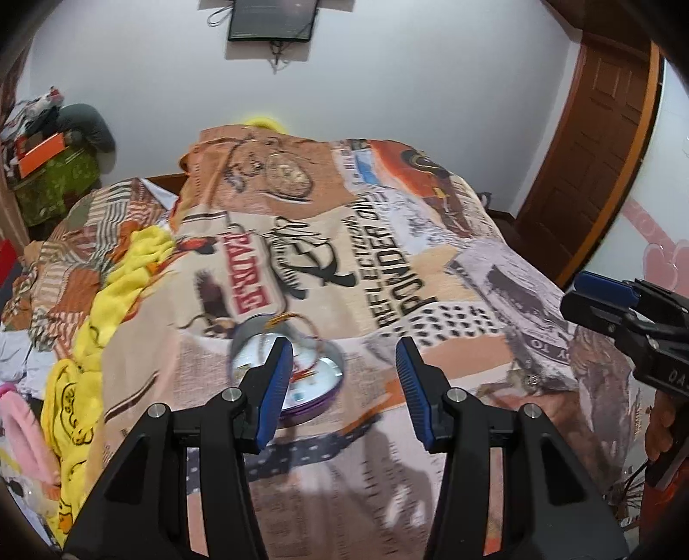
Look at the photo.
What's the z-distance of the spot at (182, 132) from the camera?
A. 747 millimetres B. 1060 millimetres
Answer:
B
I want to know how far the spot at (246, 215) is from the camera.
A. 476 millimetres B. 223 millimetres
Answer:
A
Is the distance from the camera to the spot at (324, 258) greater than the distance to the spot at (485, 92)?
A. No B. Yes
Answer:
A
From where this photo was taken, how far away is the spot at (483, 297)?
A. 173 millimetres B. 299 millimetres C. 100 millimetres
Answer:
B
